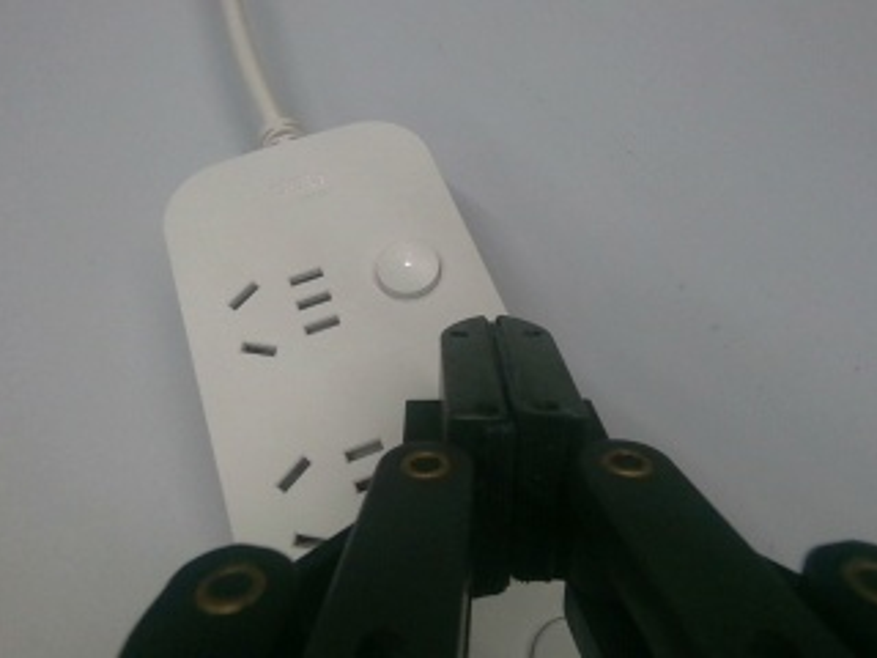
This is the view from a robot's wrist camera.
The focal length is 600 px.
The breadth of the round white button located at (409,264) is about 1.4 cm.
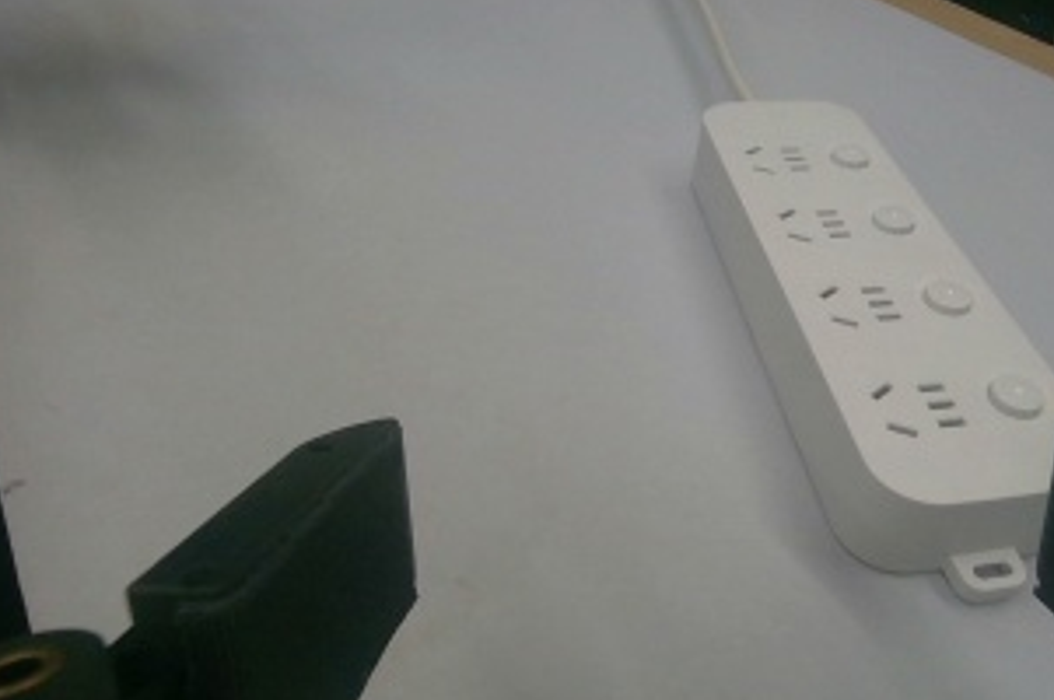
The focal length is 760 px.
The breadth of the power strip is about 7.2 cm.
